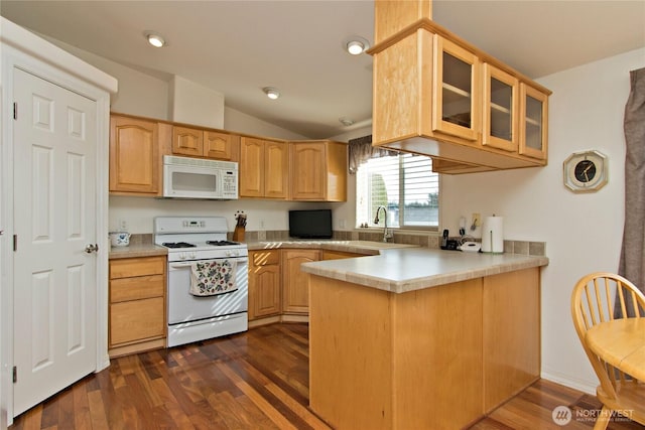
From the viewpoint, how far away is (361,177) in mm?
4156

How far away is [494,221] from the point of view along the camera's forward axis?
8.37 feet

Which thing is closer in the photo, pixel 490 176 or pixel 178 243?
pixel 490 176

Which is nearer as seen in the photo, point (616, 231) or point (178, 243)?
point (616, 231)

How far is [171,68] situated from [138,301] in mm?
2179

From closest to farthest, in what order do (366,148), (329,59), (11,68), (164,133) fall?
(11,68) < (329,59) < (164,133) < (366,148)

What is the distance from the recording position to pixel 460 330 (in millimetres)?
1841

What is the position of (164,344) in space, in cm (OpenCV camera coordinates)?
(-140, 115, 297)

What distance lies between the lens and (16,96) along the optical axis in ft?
6.34

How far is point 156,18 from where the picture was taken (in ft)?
8.11

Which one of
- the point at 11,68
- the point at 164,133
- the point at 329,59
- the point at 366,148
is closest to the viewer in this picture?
the point at 11,68

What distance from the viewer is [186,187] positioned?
3.32 m

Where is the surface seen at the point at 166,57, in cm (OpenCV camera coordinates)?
(-141, -142, 302)

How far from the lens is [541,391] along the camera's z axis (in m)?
2.27

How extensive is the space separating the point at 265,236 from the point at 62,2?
2.82 metres

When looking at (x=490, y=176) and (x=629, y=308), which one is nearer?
(x=629, y=308)

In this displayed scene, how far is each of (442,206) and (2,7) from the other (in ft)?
12.7

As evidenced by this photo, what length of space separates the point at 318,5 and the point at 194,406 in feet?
8.49

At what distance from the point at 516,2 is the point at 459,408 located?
2197mm

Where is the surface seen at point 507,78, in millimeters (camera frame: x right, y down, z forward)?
(1134, -840, 2053)

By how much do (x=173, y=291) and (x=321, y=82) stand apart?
7.59 feet

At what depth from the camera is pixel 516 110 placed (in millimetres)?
2135

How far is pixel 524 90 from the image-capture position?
2.18 meters
